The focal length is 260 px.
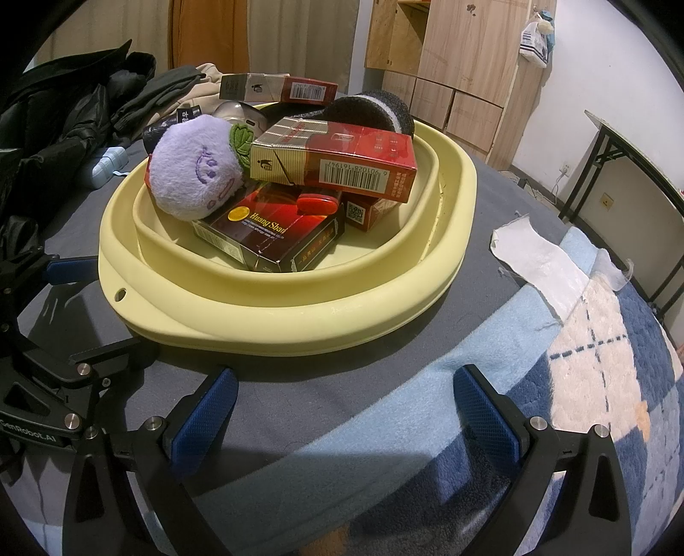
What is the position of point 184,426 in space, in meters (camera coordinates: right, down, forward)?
(-0.050, 0.042, 0.065)

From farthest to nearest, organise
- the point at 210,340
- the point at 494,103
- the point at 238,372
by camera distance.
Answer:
1. the point at 494,103
2. the point at 238,372
3. the point at 210,340

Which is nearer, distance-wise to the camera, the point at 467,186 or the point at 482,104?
the point at 467,186

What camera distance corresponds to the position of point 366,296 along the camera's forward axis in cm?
9.6

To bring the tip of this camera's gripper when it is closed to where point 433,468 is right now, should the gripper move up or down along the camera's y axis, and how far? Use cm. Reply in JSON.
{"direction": "down", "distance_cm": 3.6}

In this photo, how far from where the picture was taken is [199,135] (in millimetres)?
112

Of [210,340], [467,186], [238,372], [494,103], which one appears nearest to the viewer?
[210,340]

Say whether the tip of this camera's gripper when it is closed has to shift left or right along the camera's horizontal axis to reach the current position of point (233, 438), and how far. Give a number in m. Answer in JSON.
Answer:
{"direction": "left", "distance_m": 0.047}

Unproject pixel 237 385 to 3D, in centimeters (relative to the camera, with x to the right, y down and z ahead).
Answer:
(-4.6, 4.0, 10.5)

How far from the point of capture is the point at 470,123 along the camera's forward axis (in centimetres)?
131.6

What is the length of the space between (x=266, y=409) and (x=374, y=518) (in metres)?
0.065

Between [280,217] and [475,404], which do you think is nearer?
[475,404]

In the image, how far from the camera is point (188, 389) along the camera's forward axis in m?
0.102

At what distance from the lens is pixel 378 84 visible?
1.847 m

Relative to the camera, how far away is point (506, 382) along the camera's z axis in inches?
4.31

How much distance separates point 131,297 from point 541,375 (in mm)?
206

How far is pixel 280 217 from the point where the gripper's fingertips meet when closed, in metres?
0.084

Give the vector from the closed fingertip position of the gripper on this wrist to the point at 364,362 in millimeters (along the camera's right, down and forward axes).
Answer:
(9, -5, -10)

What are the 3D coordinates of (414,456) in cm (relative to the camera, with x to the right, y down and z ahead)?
(3.0, 6.6, 9.1)

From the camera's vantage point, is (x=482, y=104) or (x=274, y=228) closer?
(x=274, y=228)

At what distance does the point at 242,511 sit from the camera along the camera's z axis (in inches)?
2.84

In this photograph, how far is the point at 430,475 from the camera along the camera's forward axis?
0.280 feet

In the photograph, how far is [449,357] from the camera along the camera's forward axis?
0.119 m

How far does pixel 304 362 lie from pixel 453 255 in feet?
0.281

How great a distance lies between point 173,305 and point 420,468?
117mm

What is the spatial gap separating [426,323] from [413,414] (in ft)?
0.162

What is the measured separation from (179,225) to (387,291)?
5.67 inches
